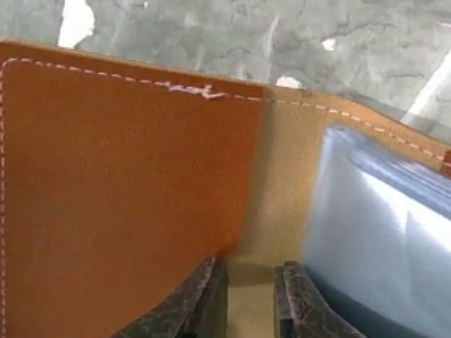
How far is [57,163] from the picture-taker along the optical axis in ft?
0.460

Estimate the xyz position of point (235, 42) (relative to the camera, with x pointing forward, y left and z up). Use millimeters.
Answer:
(151, -2, 30)

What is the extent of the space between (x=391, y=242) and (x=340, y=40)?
0.144ft

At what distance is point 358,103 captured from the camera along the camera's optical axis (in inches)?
5.14

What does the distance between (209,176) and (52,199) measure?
0.118 feet

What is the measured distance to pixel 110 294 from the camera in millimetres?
155

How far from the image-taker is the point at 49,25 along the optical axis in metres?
0.200

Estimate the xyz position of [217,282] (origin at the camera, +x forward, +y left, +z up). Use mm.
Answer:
(137, 2, -25)

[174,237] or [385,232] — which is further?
[174,237]

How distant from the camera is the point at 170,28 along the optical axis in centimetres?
16.5

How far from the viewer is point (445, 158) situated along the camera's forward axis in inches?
4.60

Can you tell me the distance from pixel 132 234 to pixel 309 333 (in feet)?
0.209

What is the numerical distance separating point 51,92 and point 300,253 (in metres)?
0.066

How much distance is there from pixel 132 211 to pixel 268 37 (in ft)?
0.166

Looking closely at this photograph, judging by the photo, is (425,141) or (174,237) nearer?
(425,141)

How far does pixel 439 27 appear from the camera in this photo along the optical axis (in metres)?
0.116

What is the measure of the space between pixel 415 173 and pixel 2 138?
0.287ft

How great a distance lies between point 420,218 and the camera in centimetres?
11.3

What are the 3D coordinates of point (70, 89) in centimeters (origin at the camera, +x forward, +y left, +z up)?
(13.3, 3.2, 1.7)

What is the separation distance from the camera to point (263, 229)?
0.473 ft
